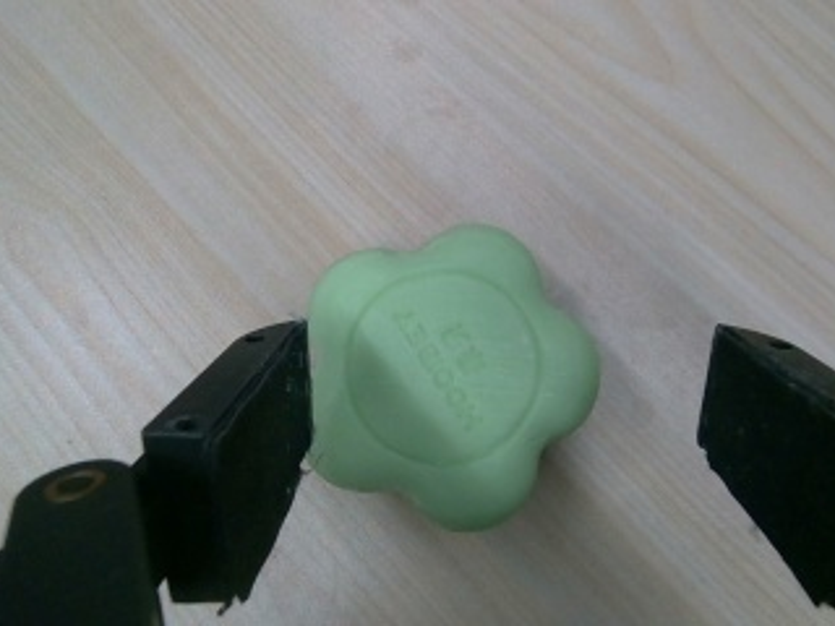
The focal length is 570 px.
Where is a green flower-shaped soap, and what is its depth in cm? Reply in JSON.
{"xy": [457, 363], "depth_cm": 11.3}
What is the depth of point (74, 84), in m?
0.16
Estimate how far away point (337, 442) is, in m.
0.11
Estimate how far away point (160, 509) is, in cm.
6.4
